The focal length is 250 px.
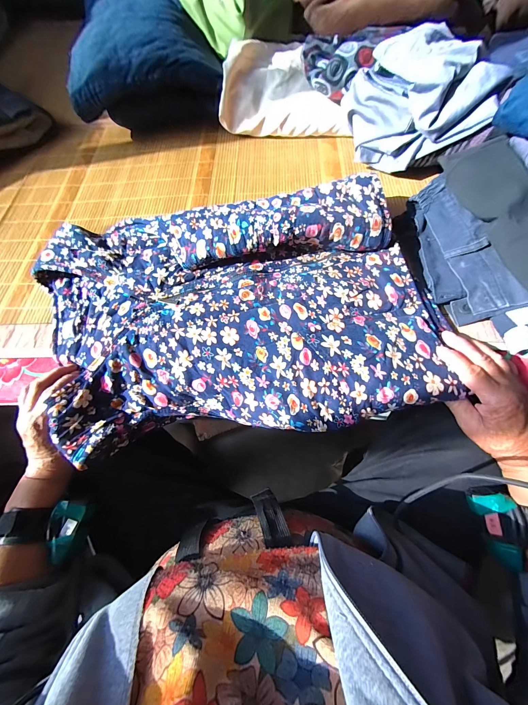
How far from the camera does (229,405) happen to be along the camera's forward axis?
0.339 metres

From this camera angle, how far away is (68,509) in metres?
0.313

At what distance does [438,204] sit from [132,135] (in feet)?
2.091

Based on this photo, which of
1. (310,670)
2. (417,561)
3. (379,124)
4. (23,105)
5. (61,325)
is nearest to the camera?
(310,670)

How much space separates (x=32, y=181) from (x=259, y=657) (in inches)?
31.32

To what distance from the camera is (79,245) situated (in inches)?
15.34

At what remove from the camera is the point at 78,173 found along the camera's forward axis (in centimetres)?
51.8

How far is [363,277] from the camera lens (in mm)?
353

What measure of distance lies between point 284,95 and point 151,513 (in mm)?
793

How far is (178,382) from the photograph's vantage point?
328mm

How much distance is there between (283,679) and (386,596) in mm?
95

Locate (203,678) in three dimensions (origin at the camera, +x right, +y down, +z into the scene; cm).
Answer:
(-3.9, 21.0, 16.2)

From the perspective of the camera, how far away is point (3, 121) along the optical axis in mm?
513

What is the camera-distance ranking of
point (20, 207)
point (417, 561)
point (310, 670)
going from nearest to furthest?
point (310, 670)
point (417, 561)
point (20, 207)

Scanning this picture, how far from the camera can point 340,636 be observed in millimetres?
164

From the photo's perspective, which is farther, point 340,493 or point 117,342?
point 340,493

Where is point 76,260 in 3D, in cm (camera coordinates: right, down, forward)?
(-28.0, -13.7, 37.5)

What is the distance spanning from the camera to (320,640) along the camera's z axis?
178 mm

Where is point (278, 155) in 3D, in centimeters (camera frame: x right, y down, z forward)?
(2.9, -40.6, 51.6)

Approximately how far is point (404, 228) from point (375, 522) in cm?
41.8

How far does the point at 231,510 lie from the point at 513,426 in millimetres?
379
